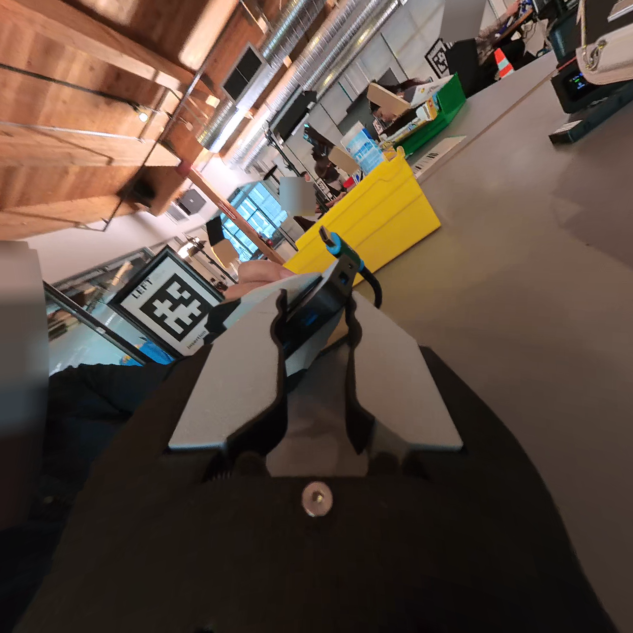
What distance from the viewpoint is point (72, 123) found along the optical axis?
311.0 cm

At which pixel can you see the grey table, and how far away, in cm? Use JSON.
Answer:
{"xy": [513, 274], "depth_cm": 20.1}

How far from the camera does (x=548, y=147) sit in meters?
0.304

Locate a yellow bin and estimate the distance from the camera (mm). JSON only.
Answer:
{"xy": [370, 219], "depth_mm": 359}

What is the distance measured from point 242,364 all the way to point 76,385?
1.671 feet

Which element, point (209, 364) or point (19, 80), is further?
point (19, 80)

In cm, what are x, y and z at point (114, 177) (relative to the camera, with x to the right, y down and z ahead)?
(-338.4, -233.2, 445.7)

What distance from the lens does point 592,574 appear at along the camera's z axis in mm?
84

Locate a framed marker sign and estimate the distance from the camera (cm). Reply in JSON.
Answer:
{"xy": [171, 305], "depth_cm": 79.8}

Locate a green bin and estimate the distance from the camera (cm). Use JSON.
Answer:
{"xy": [445, 99], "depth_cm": 92.8}

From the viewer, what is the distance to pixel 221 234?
100.60 inches

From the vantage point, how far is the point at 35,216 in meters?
3.559

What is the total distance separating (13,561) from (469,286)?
0.523m

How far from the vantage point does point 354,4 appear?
15.709 ft

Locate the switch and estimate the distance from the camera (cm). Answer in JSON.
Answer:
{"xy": [315, 305], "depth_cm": 12.2}

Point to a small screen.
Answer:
[579,85]

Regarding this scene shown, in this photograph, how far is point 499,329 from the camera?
0.175 m

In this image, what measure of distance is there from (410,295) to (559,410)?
0.178 meters

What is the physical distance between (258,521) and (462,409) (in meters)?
0.056

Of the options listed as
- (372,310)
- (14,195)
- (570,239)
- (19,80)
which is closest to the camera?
(372,310)

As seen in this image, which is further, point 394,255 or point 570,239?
point 394,255

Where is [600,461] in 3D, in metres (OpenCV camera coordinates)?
(0.107, 0.055, 0.100)

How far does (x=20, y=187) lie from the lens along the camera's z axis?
126.89 inches
